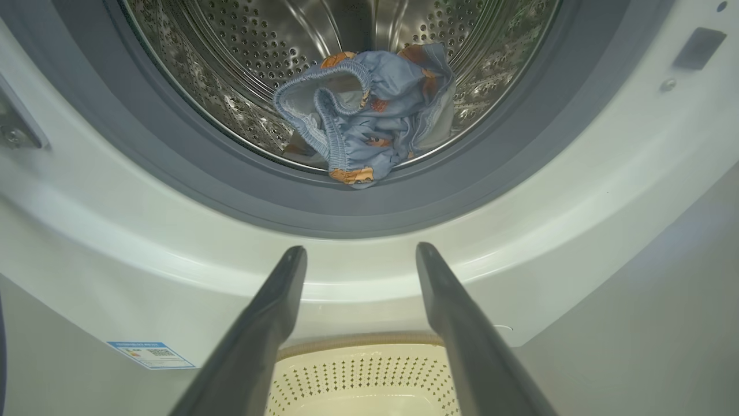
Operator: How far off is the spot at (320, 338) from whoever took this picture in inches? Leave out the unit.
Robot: 12.7
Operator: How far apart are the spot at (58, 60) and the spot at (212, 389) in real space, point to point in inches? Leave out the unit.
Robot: 6.5
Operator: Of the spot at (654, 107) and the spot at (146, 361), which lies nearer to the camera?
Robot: spot at (654, 107)
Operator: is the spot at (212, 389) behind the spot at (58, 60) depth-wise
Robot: no
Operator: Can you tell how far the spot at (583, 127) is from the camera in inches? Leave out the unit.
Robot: 6.8
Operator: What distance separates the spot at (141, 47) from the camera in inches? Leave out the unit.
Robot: 6.5
